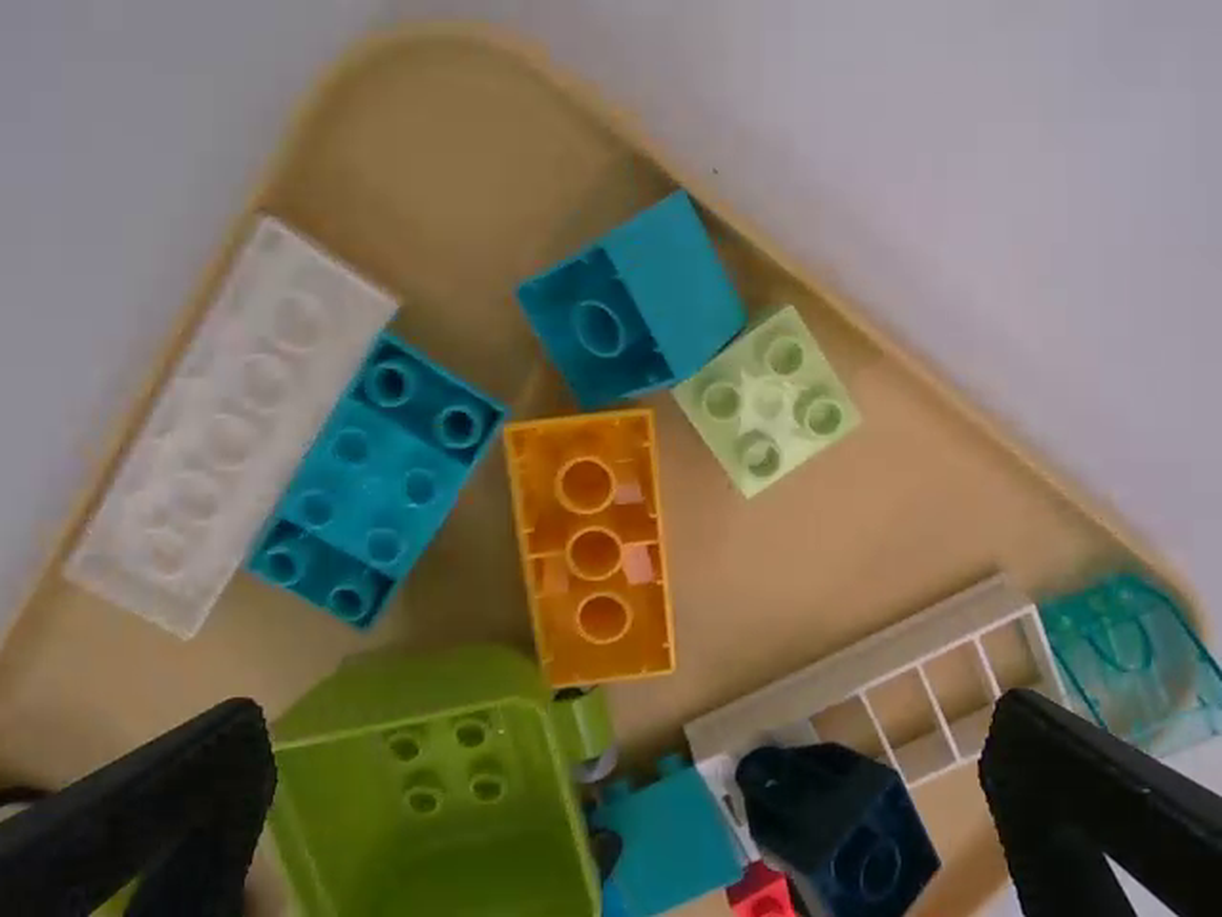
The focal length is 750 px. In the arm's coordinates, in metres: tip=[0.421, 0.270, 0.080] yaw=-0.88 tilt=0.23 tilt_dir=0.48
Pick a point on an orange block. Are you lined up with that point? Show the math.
Orange block: pixel (590, 547)
Going straight down, the gripper lands at: (613, 540)
Error right in the image ≈ -0.005 m
Error up in the image ≈ -0.003 m
Image right, in the arm's axes = (cos(yaw), sin(yaw)) = (cos(-0.88), sin(-0.88)) = (0.637, -0.771)
Image up, in the arm's axes = (-sin(yaw), cos(yaw)) = (0.771, 0.637)
Move = error right × image right + error up × image up = -0.005 × (0.637, -0.771) + (-0.003) × (0.771, 0.637) = (-0.005, 0.002) m
Target = tip + move = (0.421, 0.270) + (-0.005, 0.002) = (0.416, 0.272) m
Distance to move = √((-0.005)² + 0.002²) = 0.005 m
Lined up (within 0.02 m)? 0.005 < 0.02, so yes
